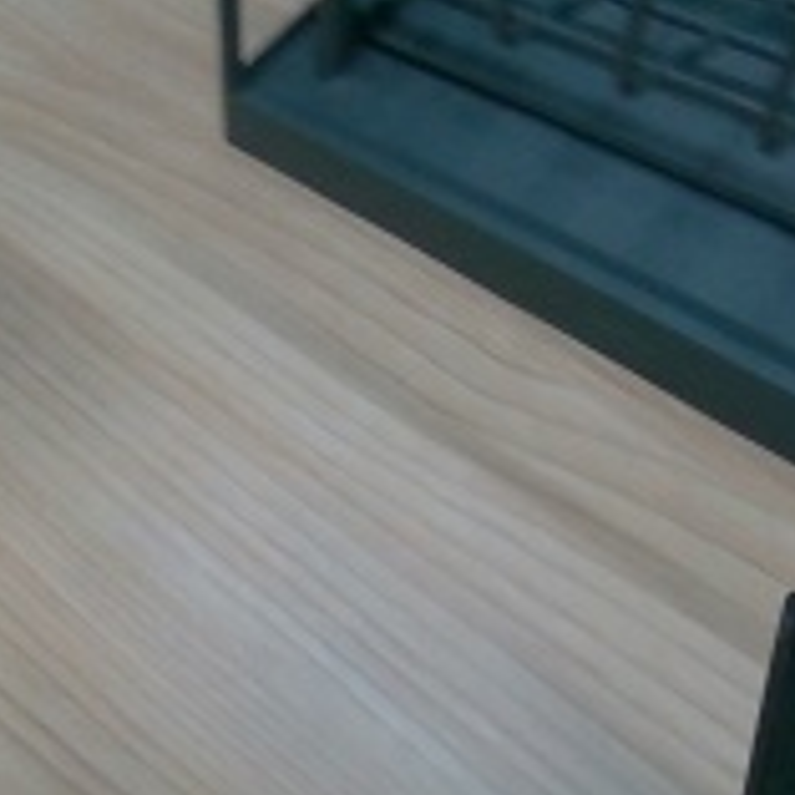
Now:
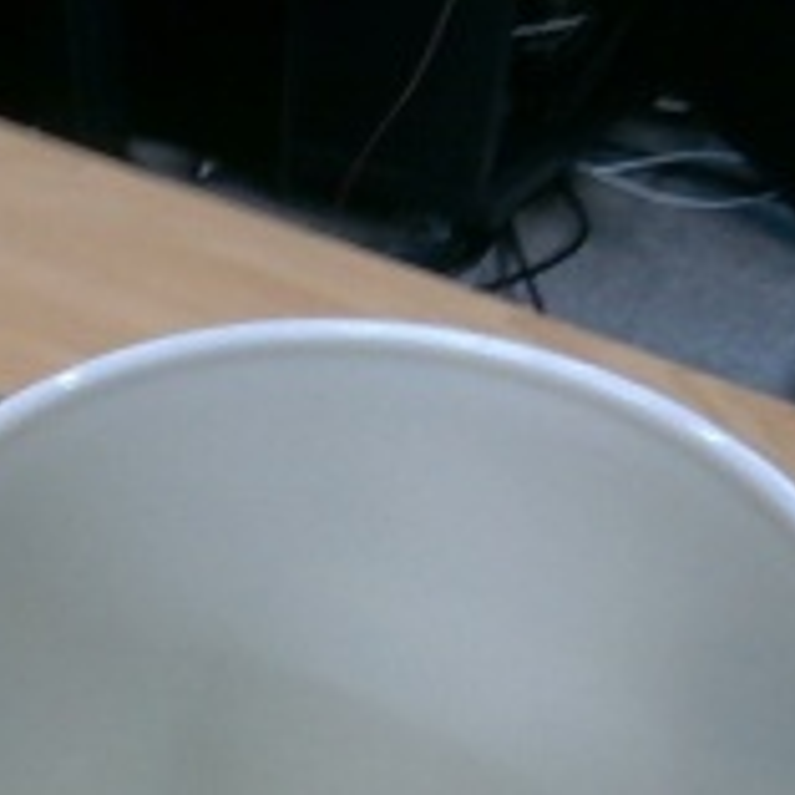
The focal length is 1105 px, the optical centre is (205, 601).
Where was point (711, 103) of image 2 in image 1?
out of view
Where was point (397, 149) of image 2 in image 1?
out of view
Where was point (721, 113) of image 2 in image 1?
out of view
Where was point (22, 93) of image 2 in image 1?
out of view
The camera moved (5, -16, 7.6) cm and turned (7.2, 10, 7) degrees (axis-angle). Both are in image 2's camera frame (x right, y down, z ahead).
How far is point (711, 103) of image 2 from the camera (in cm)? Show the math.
Match in image 1: out of view, so can't triangulate
Depth by eye: about 162.8 cm
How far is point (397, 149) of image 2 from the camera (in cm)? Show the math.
Match in image 1: out of view, so can't triangulate
Depth by eye: about 148.7 cm
